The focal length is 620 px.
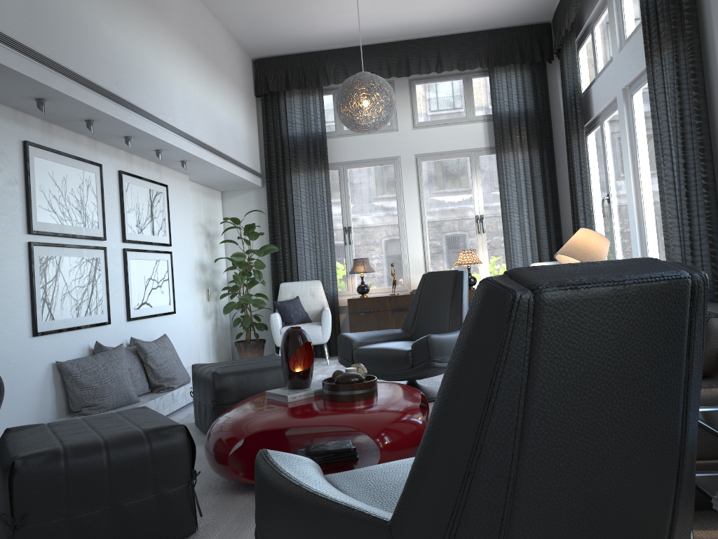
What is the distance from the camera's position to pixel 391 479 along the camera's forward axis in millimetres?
1385

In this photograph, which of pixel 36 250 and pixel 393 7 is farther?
pixel 393 7

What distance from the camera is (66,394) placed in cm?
366

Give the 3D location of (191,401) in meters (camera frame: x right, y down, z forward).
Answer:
(-1.21, 1.13, 4.48)

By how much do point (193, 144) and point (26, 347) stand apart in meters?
2.12

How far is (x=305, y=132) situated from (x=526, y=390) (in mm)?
6101

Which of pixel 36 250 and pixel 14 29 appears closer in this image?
pixel 14 29

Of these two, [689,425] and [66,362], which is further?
[66,362]

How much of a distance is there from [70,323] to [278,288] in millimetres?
3116

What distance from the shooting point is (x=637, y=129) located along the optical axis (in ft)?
15.1

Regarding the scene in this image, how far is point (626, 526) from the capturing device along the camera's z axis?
3.14 feet

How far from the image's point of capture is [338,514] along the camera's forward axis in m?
1.07

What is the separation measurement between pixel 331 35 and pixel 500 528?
6.07 metres

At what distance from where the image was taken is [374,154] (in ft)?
22.2

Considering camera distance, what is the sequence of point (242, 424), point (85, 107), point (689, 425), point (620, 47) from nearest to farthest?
point (689, 425), point (242, 424), point (85, 107), point (620, 47)

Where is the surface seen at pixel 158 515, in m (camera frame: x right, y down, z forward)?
(-0.65, 0.87, 2.00)

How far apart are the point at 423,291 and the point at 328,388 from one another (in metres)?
1.95

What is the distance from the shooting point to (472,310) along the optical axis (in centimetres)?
87

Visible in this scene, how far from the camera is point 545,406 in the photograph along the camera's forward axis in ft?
2.80

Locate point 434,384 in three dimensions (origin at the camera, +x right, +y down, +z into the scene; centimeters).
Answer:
(55, 102, 452)

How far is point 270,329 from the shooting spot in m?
6.82

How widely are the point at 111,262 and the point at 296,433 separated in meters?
1.94

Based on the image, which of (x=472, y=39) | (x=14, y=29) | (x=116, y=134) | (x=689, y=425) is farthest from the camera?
(x=472, y=39)
